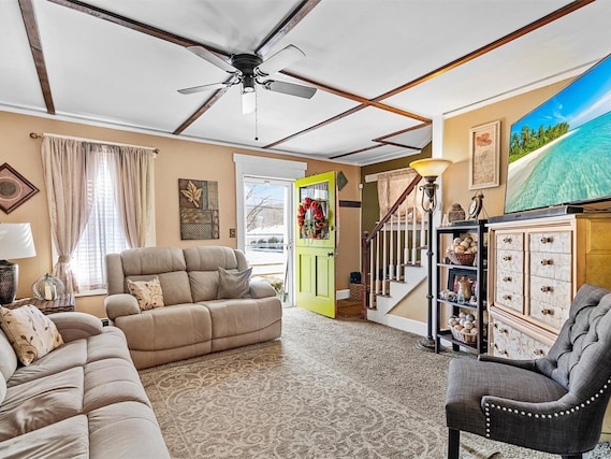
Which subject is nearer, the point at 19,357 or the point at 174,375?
the point at 19,357

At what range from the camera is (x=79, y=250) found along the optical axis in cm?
364

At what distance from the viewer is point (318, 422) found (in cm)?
206

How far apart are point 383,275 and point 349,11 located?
3093 millimetres

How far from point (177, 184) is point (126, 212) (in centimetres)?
76

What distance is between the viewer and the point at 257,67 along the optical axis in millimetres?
2208

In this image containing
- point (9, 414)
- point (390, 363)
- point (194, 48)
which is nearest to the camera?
point (9, 414)

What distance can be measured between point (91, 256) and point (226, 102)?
2355mm

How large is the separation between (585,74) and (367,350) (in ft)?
9.02

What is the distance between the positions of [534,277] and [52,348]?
3153mm

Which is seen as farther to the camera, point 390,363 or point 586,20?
point 390,363

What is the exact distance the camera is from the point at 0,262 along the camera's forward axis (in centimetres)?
286

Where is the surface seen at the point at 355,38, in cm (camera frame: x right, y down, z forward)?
(33, -125, 214)

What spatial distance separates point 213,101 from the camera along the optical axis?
10.3ft

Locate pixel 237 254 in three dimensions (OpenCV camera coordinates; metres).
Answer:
(-0.87, 0.32, 4.14)

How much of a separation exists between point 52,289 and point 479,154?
436 centimetres

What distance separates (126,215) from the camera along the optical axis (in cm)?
387

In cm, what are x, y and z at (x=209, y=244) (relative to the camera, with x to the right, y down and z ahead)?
(-136, 21, 459)

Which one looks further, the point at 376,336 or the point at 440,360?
the point at 376,336

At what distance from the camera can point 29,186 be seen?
11.1 ft

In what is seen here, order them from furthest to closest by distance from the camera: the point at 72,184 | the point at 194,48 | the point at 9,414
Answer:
the point at 72,184 > the point at 194,48 > the point at 9,414

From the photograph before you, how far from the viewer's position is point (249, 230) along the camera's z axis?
16.9 ft

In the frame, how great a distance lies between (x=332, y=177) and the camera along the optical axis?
4.57m
